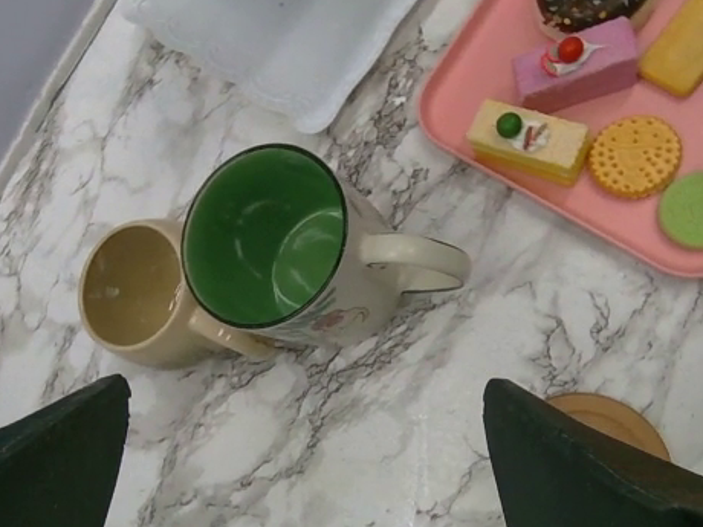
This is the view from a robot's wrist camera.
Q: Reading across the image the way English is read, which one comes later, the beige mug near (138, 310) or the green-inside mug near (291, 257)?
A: The green-inside mug.
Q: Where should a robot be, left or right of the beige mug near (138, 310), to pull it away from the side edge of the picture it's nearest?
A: Right.
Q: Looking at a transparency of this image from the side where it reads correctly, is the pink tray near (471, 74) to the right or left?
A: Right.
